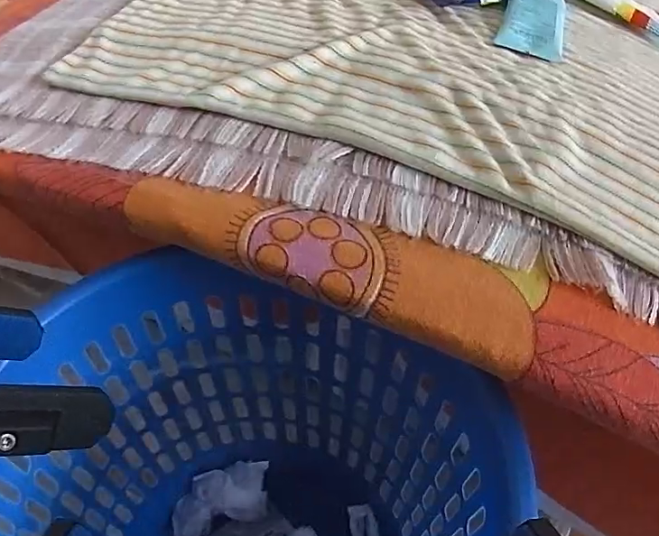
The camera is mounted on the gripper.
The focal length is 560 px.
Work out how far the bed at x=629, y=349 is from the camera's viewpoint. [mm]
Estimated at 169 mm.

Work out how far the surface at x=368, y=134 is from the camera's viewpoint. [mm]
Estimated at 221 mm.

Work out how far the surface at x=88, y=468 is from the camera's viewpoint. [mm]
Estimated at 293 mm.

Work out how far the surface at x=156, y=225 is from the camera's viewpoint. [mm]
Estimated at 207 mm.

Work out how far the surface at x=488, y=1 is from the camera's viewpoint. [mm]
Estimated at 304 mm.

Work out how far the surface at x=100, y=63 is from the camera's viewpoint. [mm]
Estimated at 274 mm.

